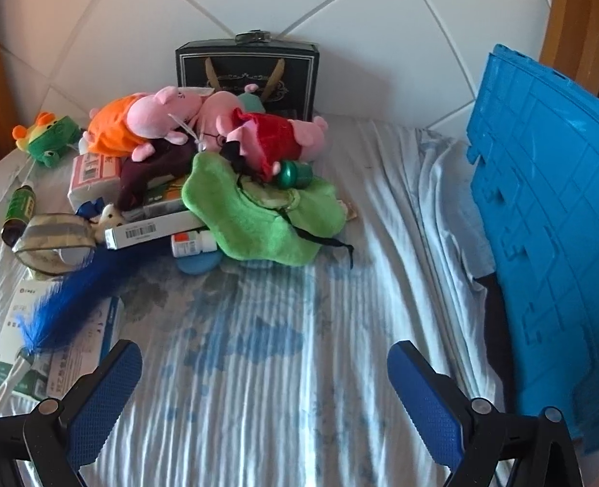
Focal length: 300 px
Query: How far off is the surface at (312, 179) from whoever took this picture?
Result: 0.38 m
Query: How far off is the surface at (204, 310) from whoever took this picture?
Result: 0.27 m
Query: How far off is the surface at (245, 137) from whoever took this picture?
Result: 0.34 m
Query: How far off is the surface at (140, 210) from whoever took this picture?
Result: 0.30 m
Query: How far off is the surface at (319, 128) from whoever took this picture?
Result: 0.43 m
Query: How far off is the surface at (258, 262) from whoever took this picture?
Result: 0.32 m
